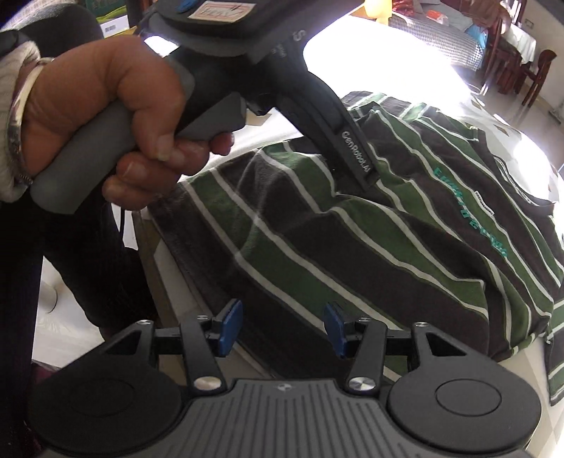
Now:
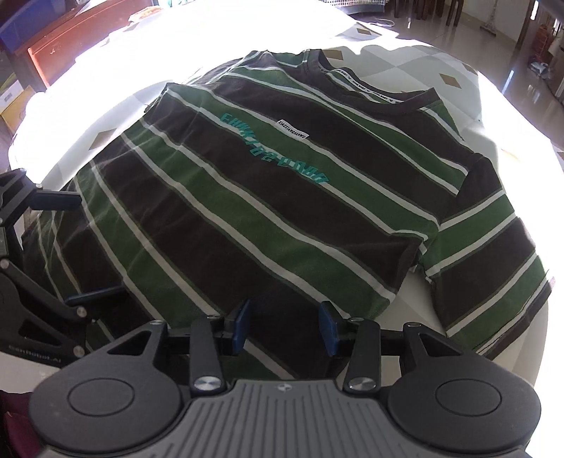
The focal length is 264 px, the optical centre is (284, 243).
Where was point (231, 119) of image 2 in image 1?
[442, 174]
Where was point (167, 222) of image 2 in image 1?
[416, 255]
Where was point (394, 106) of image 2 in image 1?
[536, 209]
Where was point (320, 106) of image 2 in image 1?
[499, 192]
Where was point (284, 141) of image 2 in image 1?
[481, 213]
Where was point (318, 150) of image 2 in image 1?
[501, 231]
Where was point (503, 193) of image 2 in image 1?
out of view
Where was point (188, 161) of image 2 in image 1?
[421, 201]
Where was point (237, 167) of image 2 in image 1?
[459, 224]
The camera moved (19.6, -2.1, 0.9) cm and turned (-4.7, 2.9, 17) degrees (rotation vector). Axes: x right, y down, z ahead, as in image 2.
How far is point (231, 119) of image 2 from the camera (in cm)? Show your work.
Match in image 1: (442, 174)
Lens distortion: too large to triangulate
Estimated depth ≈ 25.5 cm
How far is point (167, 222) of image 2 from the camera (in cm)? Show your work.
Match in image 1: (416, 255)
Lens distortion: too large to triangulate
Estimated depth ≈ 20.3 cm
